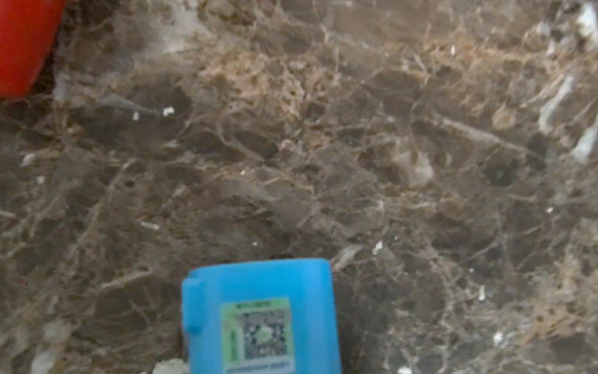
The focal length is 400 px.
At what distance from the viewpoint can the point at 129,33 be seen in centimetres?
12.6

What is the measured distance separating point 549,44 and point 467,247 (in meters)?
0.08

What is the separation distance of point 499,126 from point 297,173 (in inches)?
2.84

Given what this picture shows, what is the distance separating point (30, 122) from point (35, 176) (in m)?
0.01

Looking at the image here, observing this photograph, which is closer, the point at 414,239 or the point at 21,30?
the point at 21,30

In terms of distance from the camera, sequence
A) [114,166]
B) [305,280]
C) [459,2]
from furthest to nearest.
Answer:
[459,2]
[114,166]
[305,280]

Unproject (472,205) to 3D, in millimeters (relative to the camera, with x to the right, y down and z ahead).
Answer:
(57, 6, 131)

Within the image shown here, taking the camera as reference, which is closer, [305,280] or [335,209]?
[305,280]

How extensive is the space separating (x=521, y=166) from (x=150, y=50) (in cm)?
12.5

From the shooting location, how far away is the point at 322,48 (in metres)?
0.14

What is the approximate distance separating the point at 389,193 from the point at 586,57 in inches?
3.64

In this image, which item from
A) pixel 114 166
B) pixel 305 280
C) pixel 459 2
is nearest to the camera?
pixel 305 280

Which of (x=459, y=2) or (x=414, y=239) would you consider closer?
(x=414, y=239)

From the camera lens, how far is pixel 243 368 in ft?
0.28

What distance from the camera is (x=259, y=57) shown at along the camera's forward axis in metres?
0.13

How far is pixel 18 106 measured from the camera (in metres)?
0.12

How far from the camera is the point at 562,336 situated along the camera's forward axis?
0.416 feet

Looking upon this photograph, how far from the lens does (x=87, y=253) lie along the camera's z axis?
112 millimetres

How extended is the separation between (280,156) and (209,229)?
0.03 m

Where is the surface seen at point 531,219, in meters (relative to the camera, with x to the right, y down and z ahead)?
(0.078, 0.011, 0.134)

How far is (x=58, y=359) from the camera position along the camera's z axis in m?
0.10

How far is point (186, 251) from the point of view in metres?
0.12

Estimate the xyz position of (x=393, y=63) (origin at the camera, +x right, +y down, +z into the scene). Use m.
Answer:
(0.032, -0.038, 0.138)
